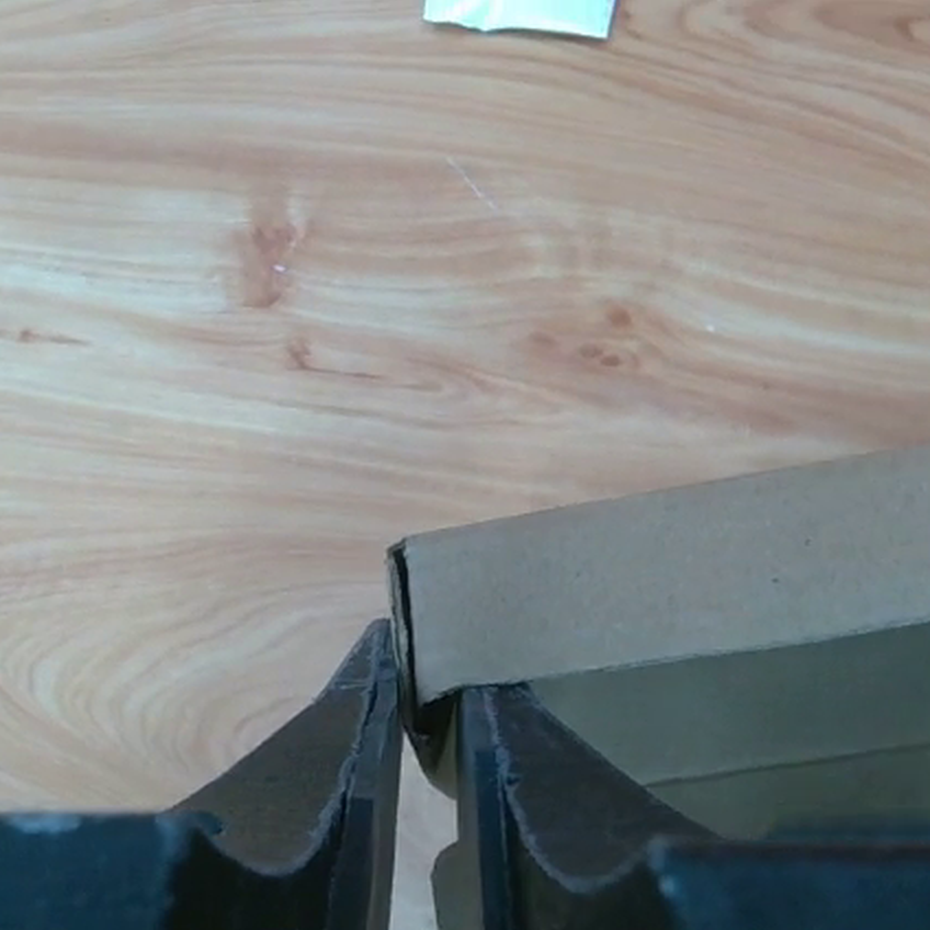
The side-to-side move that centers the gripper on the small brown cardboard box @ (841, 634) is 51 millimeters right.
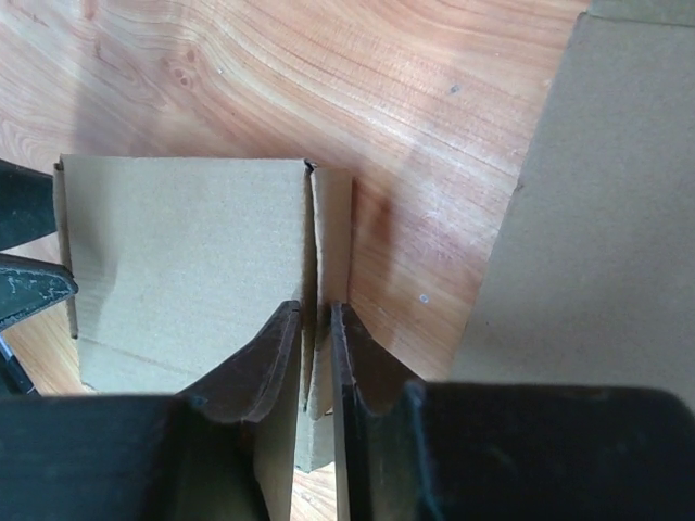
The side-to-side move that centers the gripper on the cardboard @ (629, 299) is 85 millimeters right.
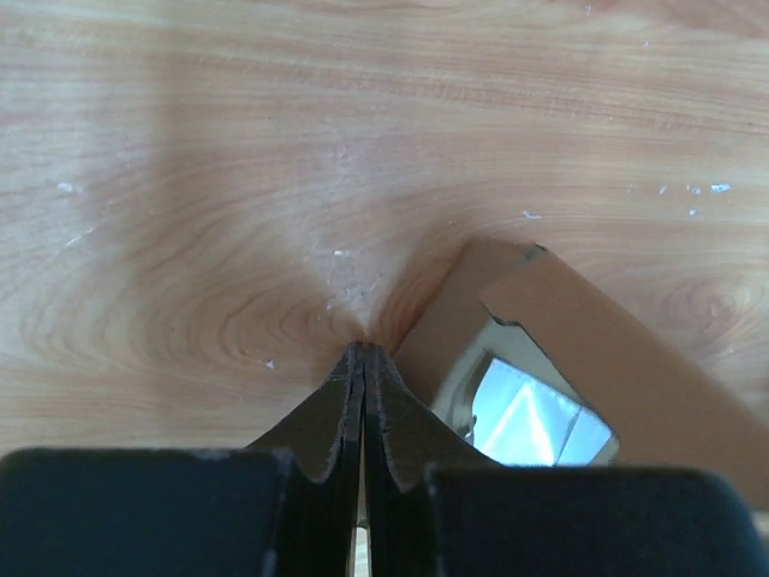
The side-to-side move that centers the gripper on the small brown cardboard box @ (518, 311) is 40 millimeters right.
